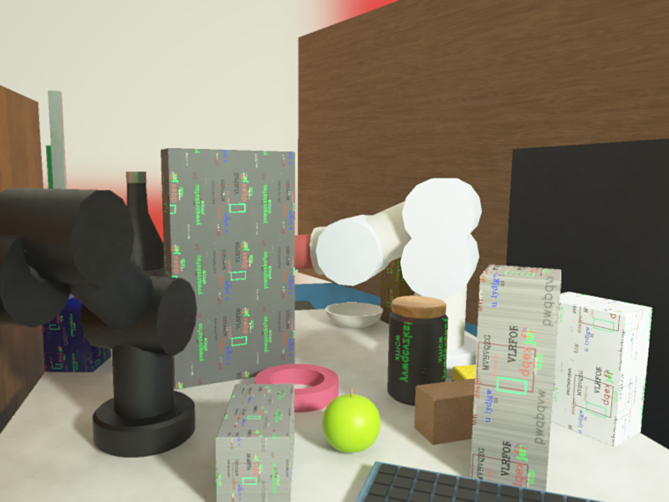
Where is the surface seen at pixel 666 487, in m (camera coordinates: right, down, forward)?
(0.328, 0.233, 0.546)

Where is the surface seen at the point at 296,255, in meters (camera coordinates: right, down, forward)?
(-0.064, 0.008, 0.929)

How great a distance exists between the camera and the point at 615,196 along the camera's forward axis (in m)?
0.998

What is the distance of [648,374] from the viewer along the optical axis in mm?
935

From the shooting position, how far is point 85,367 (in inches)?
32.81

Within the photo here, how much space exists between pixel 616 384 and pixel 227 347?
1.654 feet

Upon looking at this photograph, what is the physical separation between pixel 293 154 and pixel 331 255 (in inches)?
6.92

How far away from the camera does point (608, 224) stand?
3.339 ft

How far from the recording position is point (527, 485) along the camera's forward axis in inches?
20.86

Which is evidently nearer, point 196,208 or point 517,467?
point 517,467

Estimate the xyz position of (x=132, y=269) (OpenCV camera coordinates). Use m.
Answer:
(-0.200, 0.019, 0.549)

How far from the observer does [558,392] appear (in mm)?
676

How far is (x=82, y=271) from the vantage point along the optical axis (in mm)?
457

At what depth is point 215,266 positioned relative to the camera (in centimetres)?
77.6

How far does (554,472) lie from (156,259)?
2.032ft

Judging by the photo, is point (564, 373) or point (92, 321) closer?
point (92, 321)

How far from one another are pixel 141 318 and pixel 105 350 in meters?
0.362

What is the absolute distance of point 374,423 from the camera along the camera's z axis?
1.937 feet

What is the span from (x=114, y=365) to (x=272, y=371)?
23.8cm

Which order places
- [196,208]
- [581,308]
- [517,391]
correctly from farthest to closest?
[196,208]
[581,308]
[517,391]

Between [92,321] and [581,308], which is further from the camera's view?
[581,308]

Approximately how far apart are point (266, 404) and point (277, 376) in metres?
0.226

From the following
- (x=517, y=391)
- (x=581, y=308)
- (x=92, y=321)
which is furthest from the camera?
(x=581, y=308)
